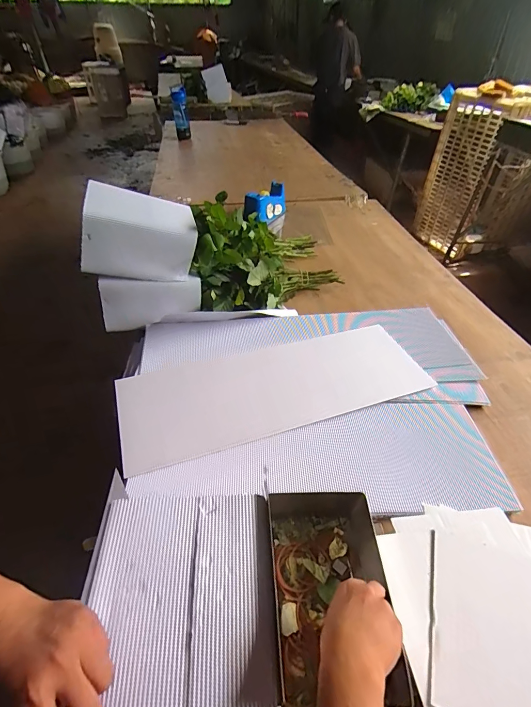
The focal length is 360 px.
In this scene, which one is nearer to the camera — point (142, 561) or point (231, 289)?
point (142, 561)

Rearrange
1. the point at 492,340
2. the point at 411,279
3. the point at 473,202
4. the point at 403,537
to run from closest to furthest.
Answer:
the point at 403,537, the point at 492,340, the point at 411,279, the point at 473,202

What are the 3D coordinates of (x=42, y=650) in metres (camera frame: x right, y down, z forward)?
(-0.161, 0.215, 0.264)

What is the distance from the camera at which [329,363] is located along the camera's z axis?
2.864 feet

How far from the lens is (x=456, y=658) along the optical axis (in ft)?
1.26

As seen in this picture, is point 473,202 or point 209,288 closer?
point 209,288

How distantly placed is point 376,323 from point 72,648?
0.76 meters

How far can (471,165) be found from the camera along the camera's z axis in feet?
7.50

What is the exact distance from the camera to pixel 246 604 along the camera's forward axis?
32.6 centimetres

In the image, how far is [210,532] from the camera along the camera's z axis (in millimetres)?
366

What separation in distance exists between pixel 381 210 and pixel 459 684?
1390mm

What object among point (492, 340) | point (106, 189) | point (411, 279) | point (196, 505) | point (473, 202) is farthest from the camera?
point (473, 202)

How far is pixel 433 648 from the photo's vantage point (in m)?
0.37

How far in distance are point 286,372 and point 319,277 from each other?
29.7 cm

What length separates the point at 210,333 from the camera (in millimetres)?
806

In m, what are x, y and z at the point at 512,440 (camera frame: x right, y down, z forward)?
(0.446, 0.157, 0.659)

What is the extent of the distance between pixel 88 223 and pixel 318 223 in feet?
2.82

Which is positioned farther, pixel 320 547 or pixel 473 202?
pixel 473 202

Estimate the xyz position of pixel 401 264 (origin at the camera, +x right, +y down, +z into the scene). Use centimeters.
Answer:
(42.3, -27.7, 113.5)

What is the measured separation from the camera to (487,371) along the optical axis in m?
0.79

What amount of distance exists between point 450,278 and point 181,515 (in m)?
1.01

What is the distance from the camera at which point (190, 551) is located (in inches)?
13.94

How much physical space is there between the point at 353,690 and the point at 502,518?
33.6 centimetres
